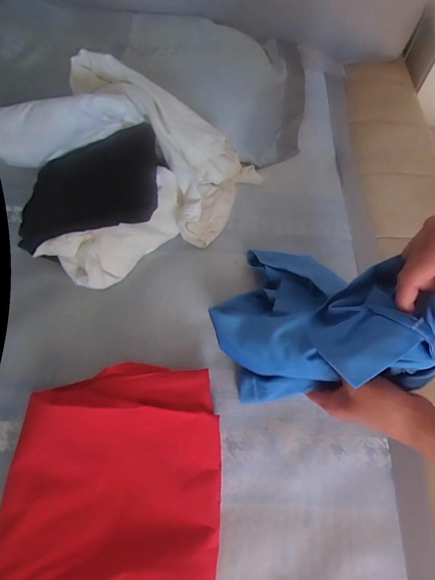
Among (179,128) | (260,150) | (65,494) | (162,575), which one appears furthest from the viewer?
(260,150)

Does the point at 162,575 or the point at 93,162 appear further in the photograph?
the point at 93,162

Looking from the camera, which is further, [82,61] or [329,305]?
[82,61]

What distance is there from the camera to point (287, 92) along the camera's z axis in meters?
0.68

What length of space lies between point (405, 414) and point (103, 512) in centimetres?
31.5

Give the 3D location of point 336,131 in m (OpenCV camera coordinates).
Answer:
(0.251, -0.335, 0.705)

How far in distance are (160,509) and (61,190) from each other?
0.44 m

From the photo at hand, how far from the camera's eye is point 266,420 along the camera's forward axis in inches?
16.72

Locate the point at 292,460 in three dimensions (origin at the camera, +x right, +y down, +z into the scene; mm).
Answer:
(90, 206, 403)

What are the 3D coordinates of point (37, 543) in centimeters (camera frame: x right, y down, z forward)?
(-17.9, 25.1, 33.2)

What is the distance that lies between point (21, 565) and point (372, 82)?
1110 mm

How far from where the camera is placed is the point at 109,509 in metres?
0.35

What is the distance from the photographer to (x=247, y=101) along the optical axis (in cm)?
60.9

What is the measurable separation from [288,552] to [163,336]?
292 mm

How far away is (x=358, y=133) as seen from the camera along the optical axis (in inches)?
28.82

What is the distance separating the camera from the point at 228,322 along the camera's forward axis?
0.42 meters

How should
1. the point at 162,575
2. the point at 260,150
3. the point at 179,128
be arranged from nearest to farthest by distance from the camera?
the point at 162,575
the point at 179,128
the point at 260,150

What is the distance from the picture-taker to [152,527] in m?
0.34

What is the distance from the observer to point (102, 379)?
0.41 meters

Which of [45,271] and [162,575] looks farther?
[45,271]

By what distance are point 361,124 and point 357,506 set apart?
741 millimetres

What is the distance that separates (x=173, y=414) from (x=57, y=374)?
0.18 meters

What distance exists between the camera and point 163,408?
38.4cm
